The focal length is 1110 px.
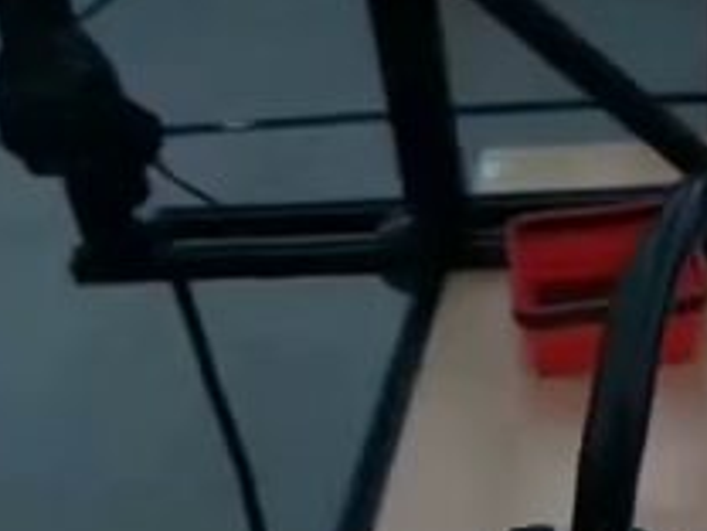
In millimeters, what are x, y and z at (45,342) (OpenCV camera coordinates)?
(-628, 165, 2356)

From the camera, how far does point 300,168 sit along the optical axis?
9.511ft

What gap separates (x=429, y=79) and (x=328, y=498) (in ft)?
0.881

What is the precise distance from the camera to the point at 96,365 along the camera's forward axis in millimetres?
2244

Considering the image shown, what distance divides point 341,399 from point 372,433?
16.7 cm

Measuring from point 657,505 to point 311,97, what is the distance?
280.1 centimetres

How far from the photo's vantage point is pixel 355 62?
11.194ft

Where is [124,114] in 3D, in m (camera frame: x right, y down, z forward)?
(-0.155, -0.101, 0.795)

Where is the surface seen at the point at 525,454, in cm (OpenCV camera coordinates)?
(9.6, 10.5, 59.9)

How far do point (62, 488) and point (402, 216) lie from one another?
133.7 cm

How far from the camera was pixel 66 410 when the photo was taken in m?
2.134

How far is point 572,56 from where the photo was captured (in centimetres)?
68.5

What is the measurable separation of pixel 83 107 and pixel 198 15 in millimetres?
3406

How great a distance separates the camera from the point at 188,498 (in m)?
1.842

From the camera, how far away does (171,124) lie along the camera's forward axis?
128.62 inches

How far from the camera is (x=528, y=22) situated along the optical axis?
0.681 metres

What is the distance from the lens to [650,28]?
10.852 ft

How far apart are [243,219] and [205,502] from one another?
107.5 cm
